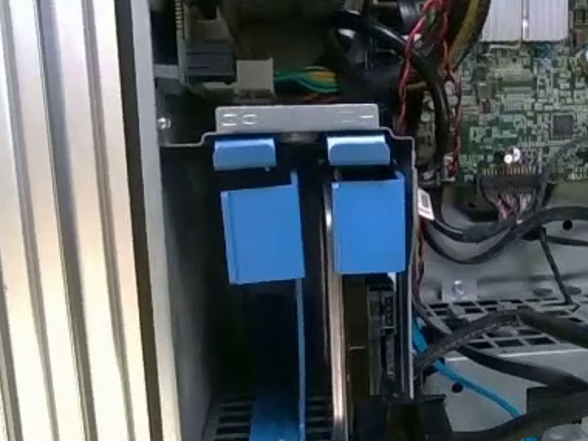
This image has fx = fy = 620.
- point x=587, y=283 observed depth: 32.7 cm
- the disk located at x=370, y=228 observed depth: 17.0 cm
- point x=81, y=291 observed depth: 32.6 cm
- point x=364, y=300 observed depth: 17.8 cm
